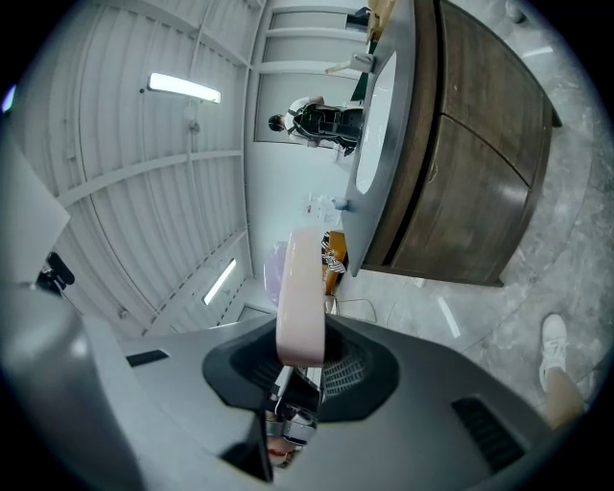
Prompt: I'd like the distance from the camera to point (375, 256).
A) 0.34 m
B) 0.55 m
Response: A)

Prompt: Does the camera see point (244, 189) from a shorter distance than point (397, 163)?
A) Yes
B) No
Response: B)

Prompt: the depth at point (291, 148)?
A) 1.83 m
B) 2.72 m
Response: B)

